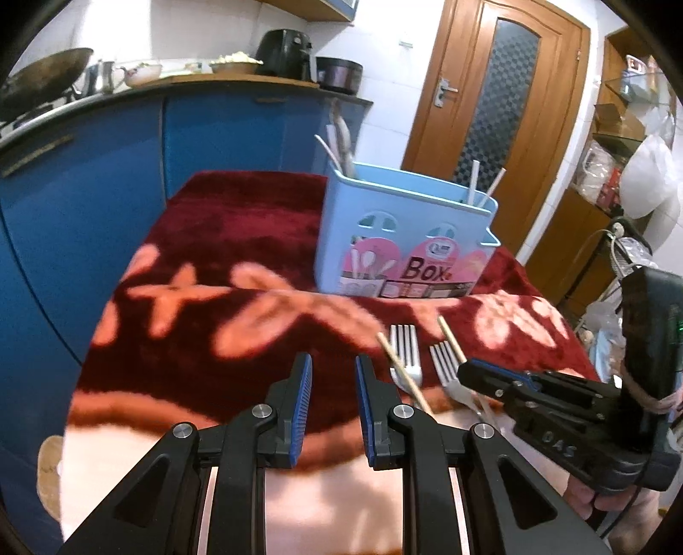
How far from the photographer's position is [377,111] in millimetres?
1237

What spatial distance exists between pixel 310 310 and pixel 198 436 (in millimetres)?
158

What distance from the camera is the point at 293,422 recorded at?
2.98 inches

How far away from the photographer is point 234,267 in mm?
260

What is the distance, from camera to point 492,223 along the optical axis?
1.329 meters

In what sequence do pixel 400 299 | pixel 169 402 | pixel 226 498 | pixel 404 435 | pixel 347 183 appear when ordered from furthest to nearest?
1. pixel 400 299
2. pixel 347 183
3. pixel 169 402
4. pixel 404 435
5. pixel 226 498

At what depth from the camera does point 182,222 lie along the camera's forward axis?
284 mm

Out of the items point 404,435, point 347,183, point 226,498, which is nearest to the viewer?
point 226,498

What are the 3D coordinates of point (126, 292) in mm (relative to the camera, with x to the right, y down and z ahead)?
(-194, 0, 189)

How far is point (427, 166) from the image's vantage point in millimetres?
1317

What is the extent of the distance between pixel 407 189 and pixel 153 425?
0.292 m

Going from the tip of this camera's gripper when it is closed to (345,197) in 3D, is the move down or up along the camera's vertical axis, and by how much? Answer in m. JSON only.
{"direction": "up", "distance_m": 0.105}

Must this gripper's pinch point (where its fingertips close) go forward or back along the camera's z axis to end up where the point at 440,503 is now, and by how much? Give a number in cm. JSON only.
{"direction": "back", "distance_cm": 8.8}

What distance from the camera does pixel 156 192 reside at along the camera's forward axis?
457mm

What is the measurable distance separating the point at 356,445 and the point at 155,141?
2.003ft

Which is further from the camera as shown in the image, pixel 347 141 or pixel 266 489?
pixel 347 141

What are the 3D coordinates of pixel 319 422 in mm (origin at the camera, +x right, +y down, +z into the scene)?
(-10, 82, 152)

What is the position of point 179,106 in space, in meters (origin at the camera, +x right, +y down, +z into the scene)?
(-0.333, -0.396, 0.382)

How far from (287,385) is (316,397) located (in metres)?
0.077

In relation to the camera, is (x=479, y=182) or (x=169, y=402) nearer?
(x=169, y=402)

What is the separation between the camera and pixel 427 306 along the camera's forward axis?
0.253 m

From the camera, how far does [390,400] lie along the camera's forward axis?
8.6cm

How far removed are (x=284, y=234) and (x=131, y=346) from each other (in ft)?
0.679

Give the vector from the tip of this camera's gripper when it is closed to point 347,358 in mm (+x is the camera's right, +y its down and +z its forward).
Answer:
(9, 14, 60)

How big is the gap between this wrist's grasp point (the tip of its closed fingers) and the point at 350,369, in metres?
0.058

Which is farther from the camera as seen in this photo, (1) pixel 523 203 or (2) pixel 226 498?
(1) pixel 523 203

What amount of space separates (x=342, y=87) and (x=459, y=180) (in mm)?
816
